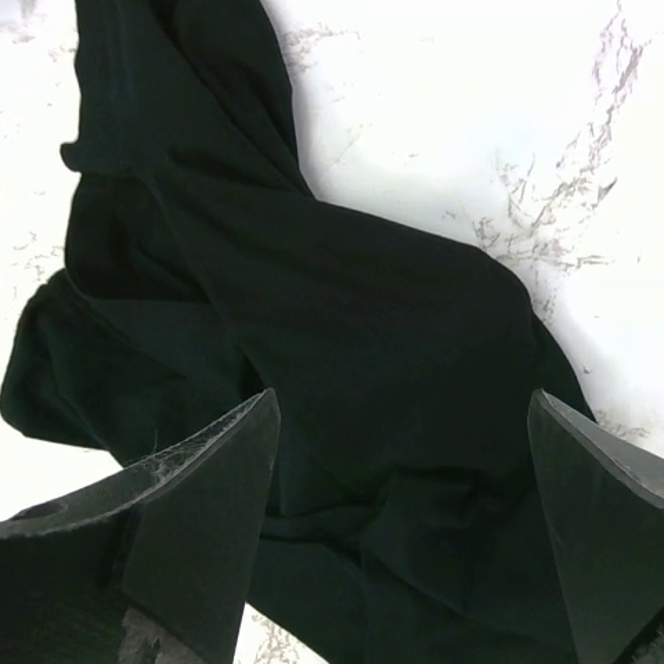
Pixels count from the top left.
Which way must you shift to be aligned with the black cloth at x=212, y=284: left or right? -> Confirmed: left.
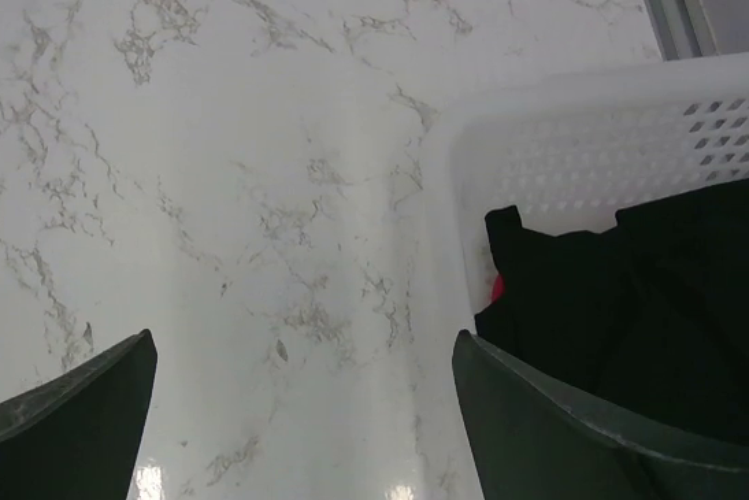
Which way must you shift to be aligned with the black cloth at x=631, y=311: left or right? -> Confirmed: right.
